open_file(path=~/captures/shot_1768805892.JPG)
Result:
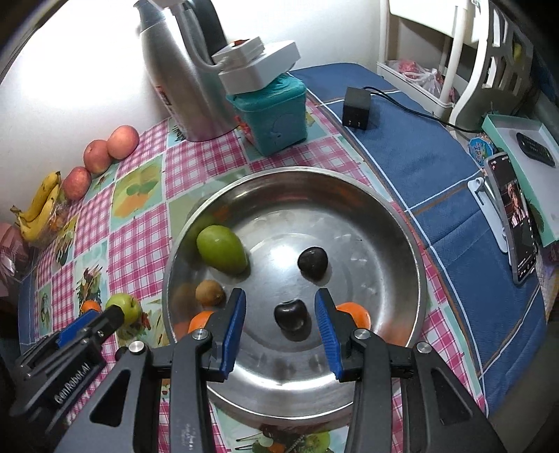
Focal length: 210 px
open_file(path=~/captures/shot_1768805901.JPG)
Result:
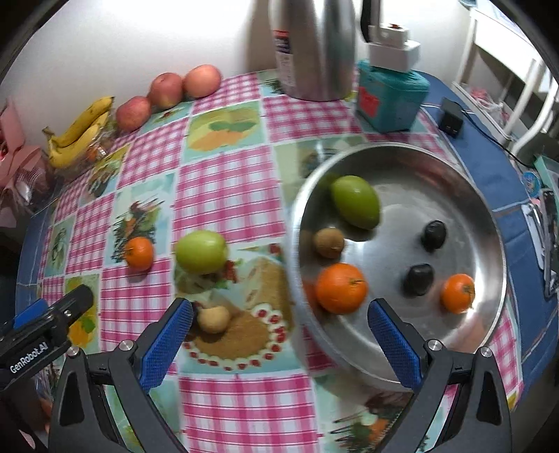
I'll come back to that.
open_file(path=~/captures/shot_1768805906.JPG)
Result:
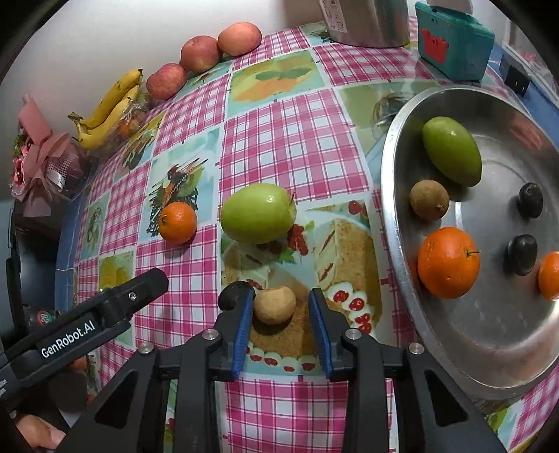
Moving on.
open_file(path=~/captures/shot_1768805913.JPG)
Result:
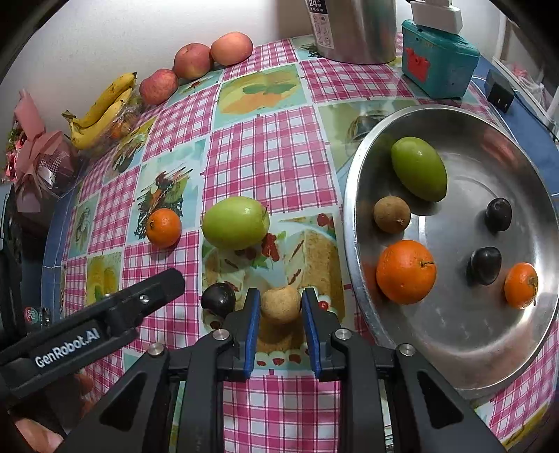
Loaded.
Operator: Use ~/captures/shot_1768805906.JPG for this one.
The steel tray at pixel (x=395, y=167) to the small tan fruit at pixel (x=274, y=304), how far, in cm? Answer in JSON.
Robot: {"result_cm": 10.5}
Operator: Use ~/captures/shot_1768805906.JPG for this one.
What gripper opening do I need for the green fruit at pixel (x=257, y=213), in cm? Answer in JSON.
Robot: {"result_cm": 4.9}
